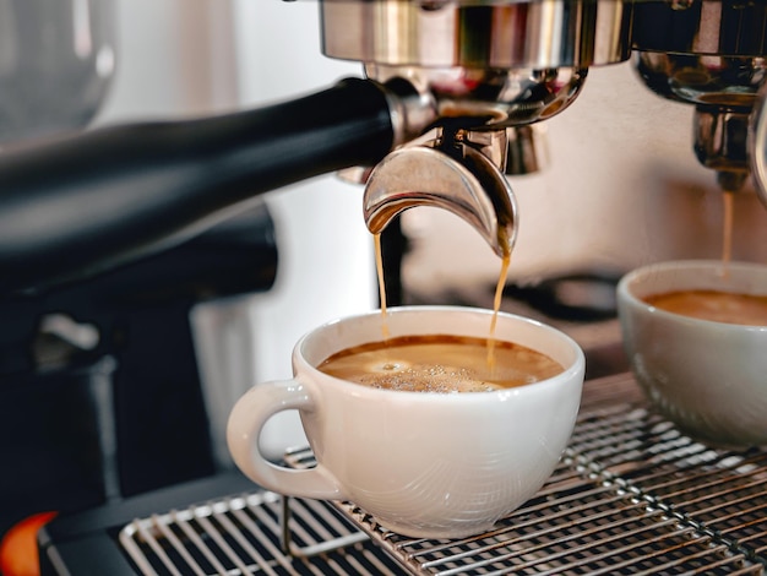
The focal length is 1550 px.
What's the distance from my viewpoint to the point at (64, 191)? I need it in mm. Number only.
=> 423
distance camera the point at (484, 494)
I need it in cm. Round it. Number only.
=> 51
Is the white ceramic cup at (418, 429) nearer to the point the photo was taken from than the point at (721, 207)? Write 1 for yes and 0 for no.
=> 1
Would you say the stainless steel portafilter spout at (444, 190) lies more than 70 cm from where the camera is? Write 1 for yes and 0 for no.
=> 0
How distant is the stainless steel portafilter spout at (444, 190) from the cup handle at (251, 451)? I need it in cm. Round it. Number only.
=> 11
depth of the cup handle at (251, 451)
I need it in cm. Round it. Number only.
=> 52
